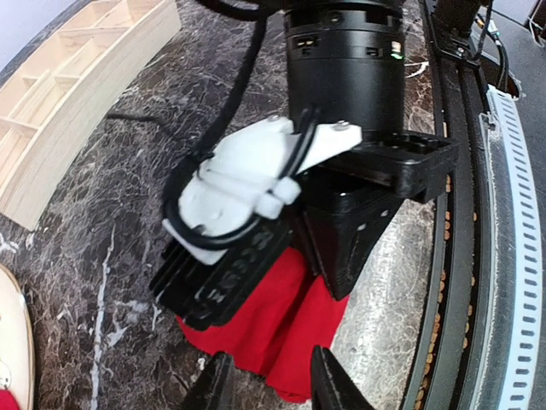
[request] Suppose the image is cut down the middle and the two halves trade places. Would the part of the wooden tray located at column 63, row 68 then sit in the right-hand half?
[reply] yes
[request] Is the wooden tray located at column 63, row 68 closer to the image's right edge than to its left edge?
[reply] no
